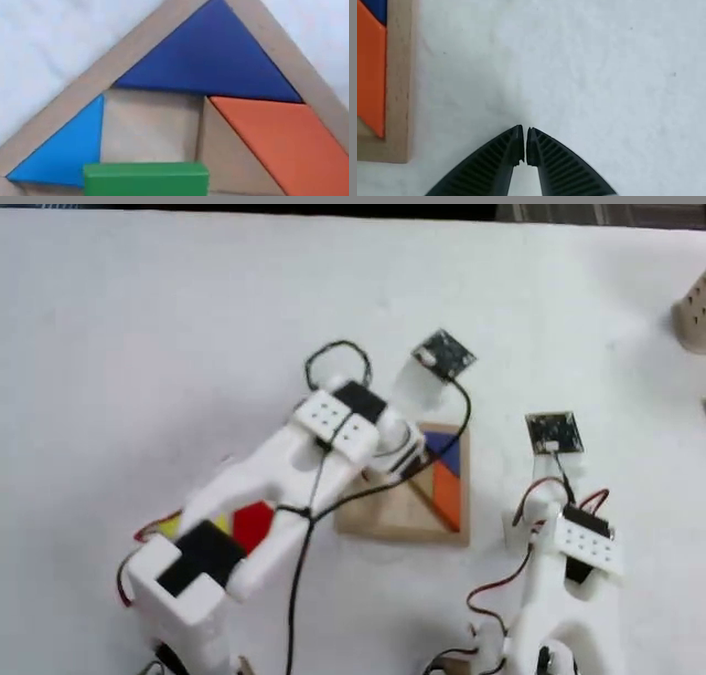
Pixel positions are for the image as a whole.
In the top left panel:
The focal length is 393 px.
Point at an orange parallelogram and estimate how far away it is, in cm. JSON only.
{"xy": [294, 150], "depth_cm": 14.2}
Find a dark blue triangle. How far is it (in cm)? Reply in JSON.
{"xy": [212, 53], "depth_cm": 13.9}
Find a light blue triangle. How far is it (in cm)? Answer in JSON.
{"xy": [67, 150], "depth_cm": 14.9}
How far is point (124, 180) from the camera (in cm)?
11.2
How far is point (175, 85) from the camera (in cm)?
14.2
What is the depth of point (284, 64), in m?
0.14
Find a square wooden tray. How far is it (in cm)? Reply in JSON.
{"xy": [37, 134], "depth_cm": 15.0}
